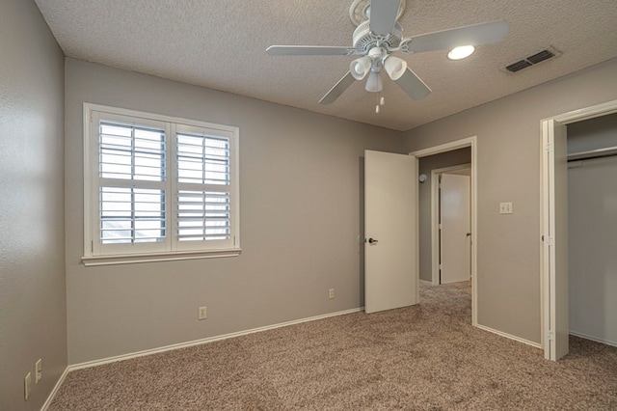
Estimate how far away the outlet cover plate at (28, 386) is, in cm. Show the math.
Edges: (28, 372), (26, 400)
Physical span ≈ 15.3 cm
Apparent span = √((28 − 26)² + (400 − 372)²) = 28 px
Focal length ≈ 290 px
Distance = focal length × physical span ÷ apparent span = 290 × 15.3 ÷ 28 = 158.5 cm
